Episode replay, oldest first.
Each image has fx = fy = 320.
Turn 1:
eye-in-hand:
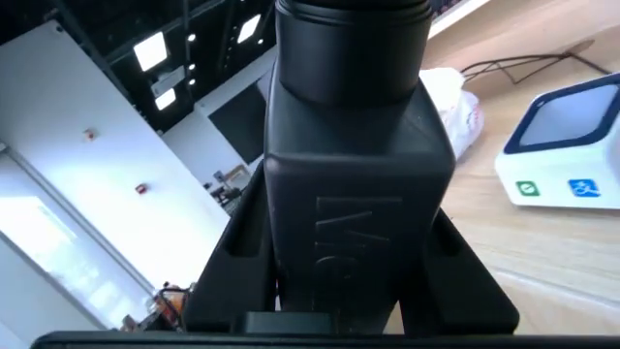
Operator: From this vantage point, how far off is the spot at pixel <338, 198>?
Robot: 62 millimetres.
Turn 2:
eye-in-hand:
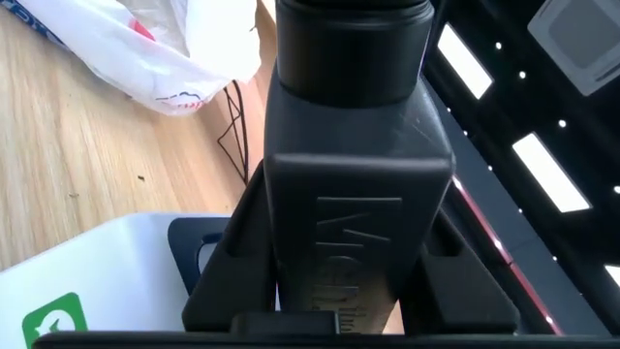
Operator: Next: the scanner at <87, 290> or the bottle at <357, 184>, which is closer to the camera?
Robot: The bottle.
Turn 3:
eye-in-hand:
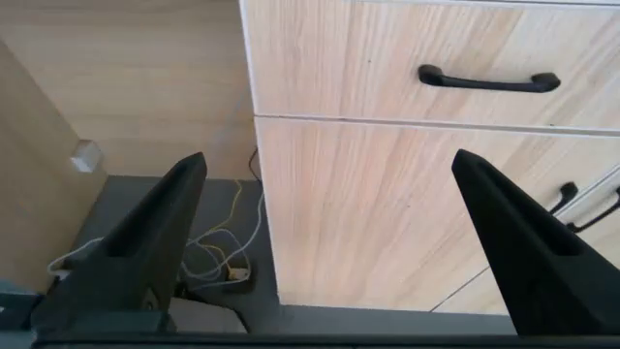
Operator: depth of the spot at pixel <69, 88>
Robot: 884 millimetres.
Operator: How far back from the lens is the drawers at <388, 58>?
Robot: 309 millimetres.
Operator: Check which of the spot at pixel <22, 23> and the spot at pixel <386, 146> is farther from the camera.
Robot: The spot at pixel <22, 23>.
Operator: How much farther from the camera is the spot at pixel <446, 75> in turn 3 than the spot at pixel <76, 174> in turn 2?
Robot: 159 millimetres.
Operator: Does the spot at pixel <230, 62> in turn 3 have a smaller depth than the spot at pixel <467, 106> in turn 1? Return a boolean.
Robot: False
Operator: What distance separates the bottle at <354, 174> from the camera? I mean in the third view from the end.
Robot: 59 millimetres.
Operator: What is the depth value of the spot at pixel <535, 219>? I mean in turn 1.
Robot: 301 millimetres.
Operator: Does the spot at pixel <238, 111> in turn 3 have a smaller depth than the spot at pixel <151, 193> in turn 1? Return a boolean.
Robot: True
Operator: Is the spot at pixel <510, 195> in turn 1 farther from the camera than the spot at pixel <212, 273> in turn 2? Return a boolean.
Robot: True
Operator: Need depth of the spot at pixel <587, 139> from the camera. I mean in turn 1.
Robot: 249 millimetres.
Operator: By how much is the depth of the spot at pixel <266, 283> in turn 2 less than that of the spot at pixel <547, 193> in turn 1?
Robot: 212 millimetres.
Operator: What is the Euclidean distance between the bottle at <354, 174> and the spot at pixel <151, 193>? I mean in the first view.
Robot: 4389 millimetres.
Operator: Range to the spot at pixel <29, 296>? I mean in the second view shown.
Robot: 94 millimetres.
